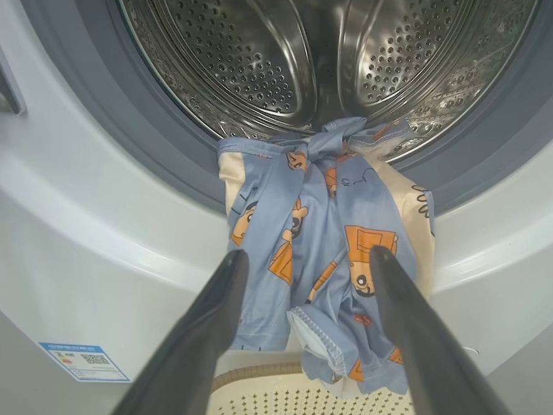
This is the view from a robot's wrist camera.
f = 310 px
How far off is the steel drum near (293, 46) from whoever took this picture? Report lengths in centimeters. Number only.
48.7
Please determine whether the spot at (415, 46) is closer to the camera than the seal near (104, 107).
No.
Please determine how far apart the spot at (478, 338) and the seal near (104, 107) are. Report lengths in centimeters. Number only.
41.9
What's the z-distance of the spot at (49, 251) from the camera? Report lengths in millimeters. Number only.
246
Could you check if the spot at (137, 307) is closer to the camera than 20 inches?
Yes.
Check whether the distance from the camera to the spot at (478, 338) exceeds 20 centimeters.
Yes.
